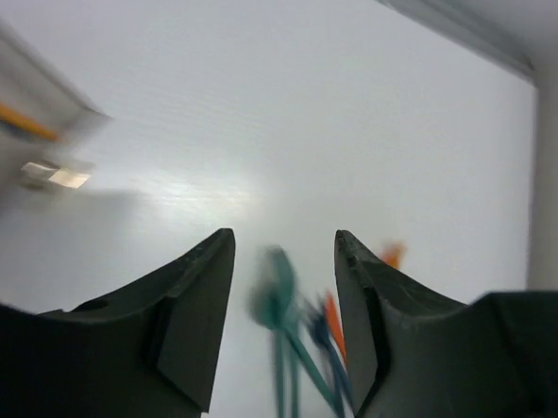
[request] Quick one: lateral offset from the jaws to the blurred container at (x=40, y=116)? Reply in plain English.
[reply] Compared with the fingertips, the blurred container at (x=40, y=116) sits off to the side by 15 cm to the left.
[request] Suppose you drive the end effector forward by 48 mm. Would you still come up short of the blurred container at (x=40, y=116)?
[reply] yep
